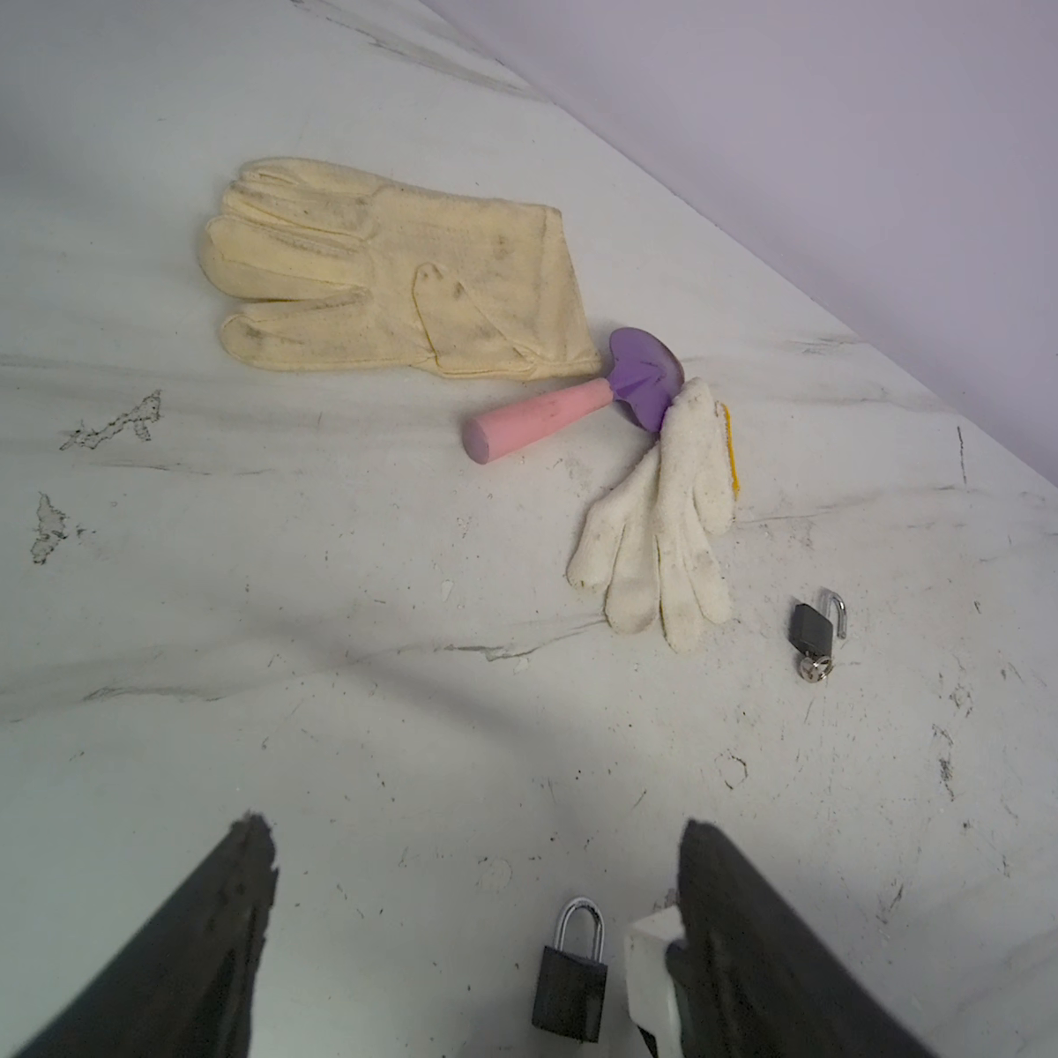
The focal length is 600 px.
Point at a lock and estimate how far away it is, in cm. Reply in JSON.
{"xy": [572, 979], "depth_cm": 26.6}
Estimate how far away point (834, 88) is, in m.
0.47
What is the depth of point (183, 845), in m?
0.23
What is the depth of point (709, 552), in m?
0.40
